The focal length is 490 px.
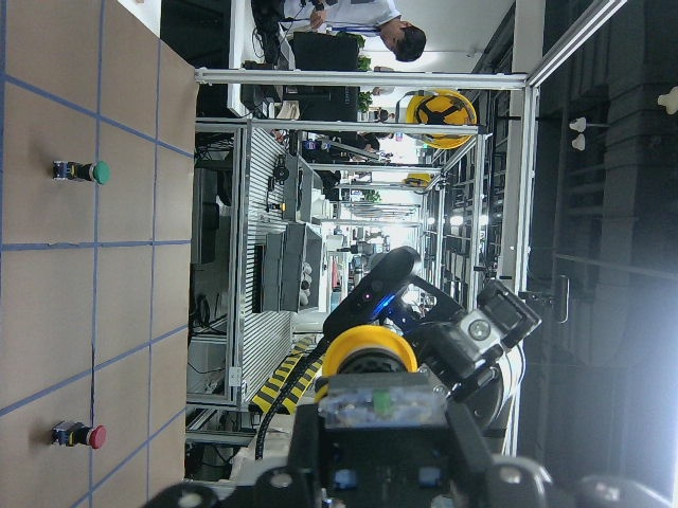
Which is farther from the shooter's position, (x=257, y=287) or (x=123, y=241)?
(x=257, y=287)

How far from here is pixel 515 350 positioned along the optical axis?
408mm

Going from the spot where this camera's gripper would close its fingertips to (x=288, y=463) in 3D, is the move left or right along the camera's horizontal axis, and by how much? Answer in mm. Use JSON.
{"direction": "left", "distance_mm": 25}

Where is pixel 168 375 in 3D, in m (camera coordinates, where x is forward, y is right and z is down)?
(1.292, -0.455, 0.314)

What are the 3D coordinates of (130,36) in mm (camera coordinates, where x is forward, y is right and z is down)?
(1020, -439, -458)

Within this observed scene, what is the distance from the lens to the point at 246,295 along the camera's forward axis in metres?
2.055

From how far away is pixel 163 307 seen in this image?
48.88 inches

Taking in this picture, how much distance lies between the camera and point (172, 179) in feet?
4.119

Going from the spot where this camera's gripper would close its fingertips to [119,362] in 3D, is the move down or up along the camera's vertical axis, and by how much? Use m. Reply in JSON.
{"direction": "down", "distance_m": 0.167}

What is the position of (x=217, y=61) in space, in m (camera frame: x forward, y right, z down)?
(2.090, -0.529, -0.828)

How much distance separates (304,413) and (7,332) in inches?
29.22

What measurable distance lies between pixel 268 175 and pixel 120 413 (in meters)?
1.496

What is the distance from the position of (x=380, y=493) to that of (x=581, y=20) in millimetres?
1219

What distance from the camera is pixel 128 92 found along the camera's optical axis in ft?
3.349

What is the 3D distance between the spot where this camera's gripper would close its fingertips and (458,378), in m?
0.113

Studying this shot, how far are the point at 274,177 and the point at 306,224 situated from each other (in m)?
0.341

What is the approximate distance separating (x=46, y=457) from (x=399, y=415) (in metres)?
0.898

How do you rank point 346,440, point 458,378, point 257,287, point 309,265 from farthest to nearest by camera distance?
1. point 309,265
2. point 257,287
3. point 458,378
4. point 346,440

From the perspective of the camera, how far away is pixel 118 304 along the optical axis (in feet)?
3.331

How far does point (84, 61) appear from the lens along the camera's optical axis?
86.4 cm

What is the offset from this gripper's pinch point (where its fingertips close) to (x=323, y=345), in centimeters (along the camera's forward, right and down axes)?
(23.9, -2.7, 1.5)

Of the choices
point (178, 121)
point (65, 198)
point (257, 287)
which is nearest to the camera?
point (65, 198)

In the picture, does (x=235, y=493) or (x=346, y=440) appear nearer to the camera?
(x=235, y=493)

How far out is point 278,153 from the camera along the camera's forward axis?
2.540 metres

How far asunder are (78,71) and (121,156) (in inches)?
7.56

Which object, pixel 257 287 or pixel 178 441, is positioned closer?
pixel 178 441

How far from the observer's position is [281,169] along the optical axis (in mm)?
2539
